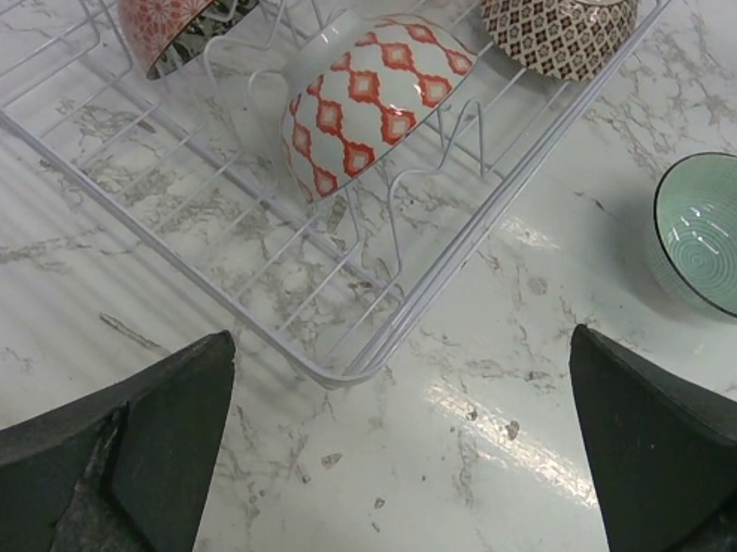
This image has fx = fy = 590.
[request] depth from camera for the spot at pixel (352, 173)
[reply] 27.2 centimetres
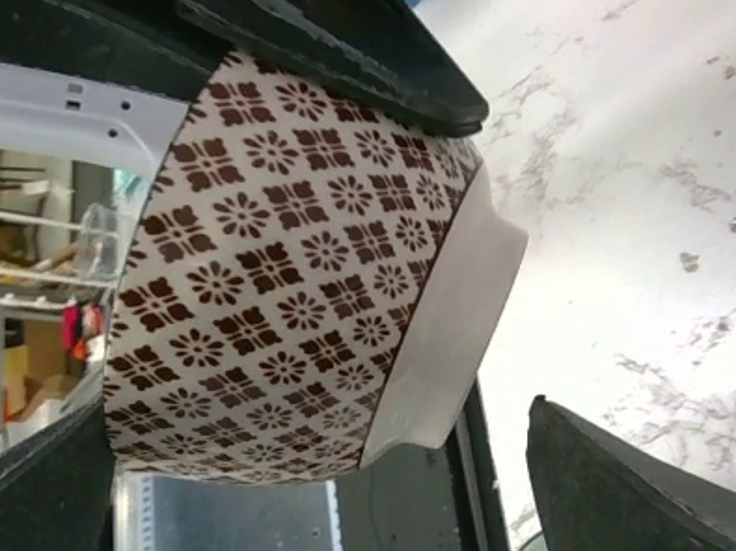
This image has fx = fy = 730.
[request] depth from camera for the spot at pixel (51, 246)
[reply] 426.3 centimetres
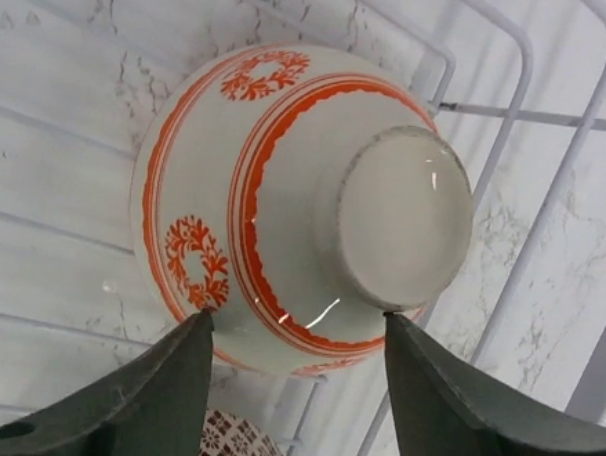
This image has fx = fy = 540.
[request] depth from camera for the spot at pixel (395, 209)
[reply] 12.8 centimetres
